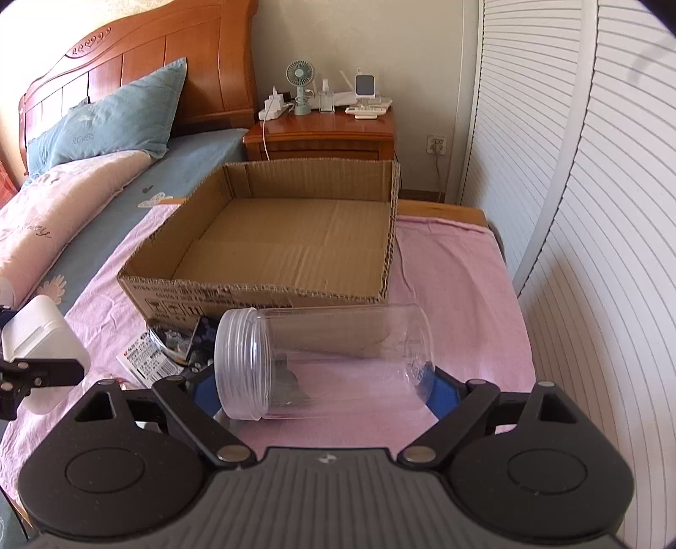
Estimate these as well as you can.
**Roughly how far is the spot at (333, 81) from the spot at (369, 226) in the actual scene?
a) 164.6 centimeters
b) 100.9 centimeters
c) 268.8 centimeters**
b)

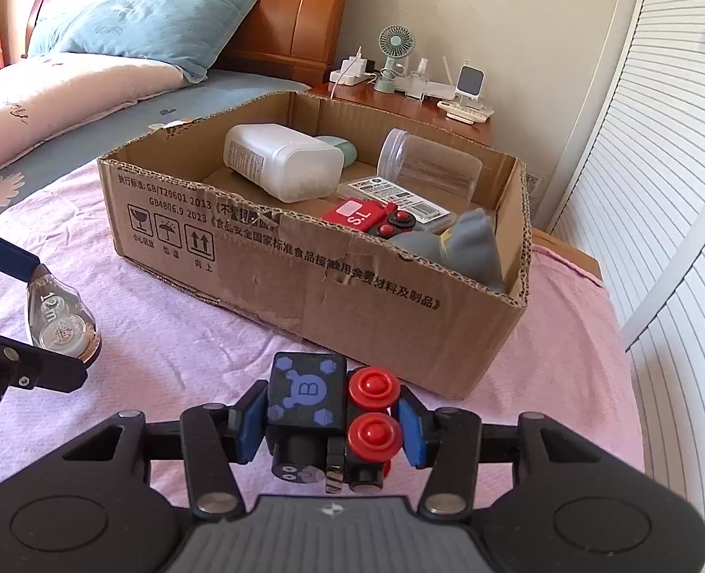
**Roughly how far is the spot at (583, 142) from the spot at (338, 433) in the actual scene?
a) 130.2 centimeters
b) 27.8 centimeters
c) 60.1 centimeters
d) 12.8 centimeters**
a)

